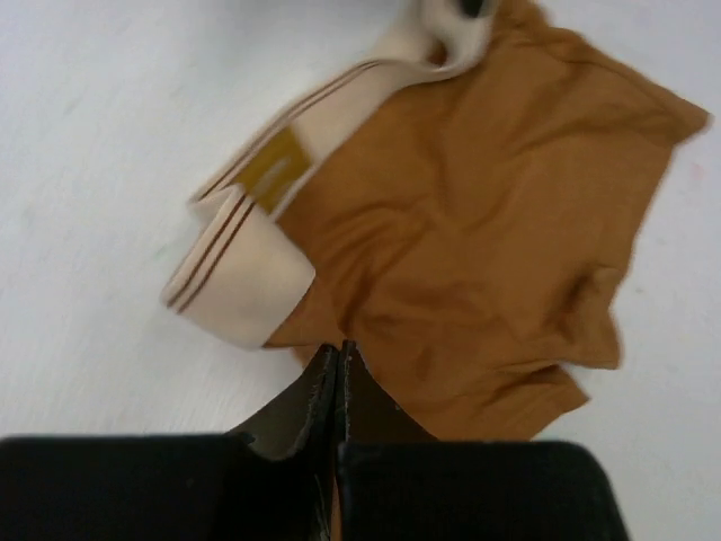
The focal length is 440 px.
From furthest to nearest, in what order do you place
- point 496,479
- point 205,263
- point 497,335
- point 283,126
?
1. point 497,335
2. point 283,126
3. point 205,263
4. point 496,479

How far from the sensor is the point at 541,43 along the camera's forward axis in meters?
0.251

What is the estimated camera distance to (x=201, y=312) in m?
0.173

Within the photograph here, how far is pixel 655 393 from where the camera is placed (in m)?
0.246

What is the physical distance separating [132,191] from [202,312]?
0.100m

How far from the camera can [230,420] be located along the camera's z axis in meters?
0.226

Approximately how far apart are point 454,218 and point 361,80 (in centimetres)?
8.4

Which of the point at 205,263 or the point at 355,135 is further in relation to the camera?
the point at 355,135

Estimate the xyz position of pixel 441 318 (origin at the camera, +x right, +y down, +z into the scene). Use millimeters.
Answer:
(38, 23, 227)

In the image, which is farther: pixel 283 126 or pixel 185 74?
pixel 185 74

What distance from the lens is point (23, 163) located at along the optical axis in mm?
226

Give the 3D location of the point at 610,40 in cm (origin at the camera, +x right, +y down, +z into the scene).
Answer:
(14.4, -13.9, 25.8)

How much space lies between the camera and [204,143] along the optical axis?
23.4 centimetres

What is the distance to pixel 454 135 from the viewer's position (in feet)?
0.791

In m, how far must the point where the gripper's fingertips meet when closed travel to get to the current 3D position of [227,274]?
0.060

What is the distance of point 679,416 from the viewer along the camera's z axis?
246mm

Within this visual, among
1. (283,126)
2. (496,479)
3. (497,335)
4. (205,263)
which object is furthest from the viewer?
(497,335)

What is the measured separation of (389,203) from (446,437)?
0.125m

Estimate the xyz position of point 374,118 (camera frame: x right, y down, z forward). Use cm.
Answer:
(0.4, -8.5, 24.0)

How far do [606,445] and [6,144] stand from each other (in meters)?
0.360

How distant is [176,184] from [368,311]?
0.122 metres

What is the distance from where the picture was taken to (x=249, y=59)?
0.784 feet

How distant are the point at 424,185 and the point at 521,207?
0.179ft

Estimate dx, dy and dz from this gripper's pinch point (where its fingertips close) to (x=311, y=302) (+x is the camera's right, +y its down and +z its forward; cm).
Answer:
(-1.6, -1.2, 4.3)

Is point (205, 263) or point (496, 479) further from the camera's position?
point (205, 263)

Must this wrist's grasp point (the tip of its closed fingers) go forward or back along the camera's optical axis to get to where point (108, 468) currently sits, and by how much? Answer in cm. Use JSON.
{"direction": "back", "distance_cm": 11.6}

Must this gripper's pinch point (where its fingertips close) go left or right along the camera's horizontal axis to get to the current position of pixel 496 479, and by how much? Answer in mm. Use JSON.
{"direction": "right", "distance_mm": 18}
